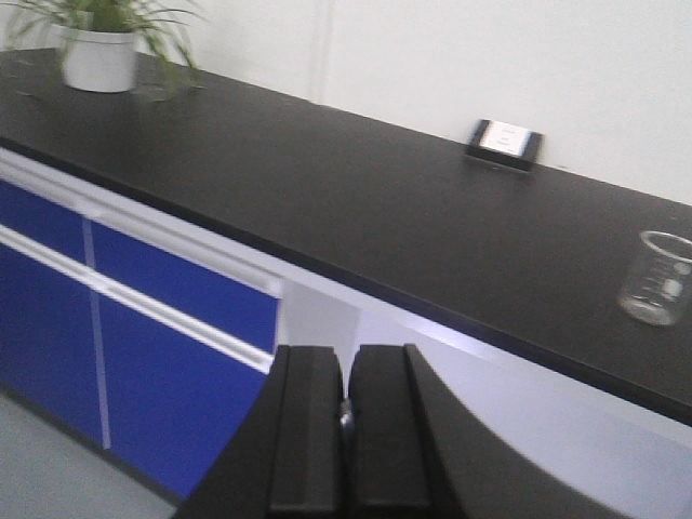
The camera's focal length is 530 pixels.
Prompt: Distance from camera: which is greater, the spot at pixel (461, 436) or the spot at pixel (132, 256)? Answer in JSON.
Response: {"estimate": "spot at pixel (132, 256)"}

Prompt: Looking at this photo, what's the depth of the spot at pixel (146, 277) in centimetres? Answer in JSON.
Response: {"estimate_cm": 88.9}

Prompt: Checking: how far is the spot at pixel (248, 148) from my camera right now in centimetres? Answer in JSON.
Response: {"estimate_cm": 101.0}

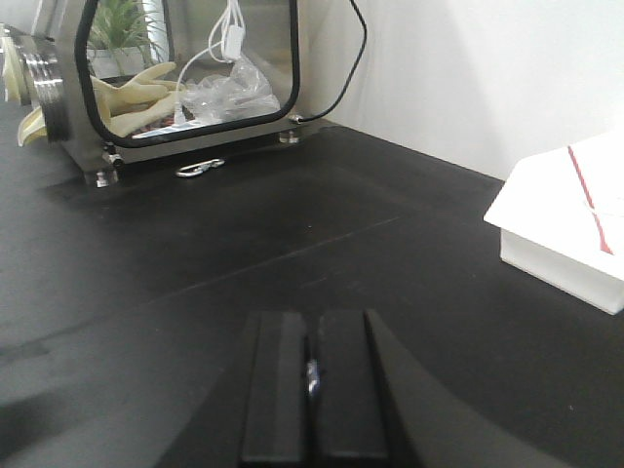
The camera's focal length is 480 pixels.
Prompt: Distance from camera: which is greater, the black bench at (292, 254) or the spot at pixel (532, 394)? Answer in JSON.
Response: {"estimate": "black bench at (292, 254)"}

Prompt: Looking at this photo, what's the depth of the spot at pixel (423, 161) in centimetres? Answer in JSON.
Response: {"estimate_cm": 90.5}

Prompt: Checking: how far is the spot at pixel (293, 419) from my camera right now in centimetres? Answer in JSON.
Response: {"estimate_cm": 7.7}

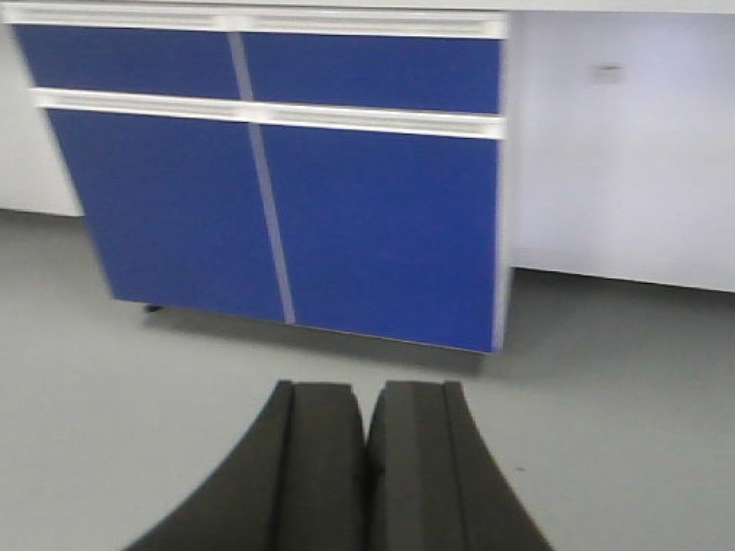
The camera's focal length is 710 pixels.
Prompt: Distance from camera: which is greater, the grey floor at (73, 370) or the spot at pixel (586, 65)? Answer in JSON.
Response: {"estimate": "grey floor at (73, 370)"}

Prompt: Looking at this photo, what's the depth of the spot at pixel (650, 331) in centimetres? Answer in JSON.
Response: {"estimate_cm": 142.6}

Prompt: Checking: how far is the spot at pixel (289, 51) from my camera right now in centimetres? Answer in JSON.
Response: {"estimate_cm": 98.6}

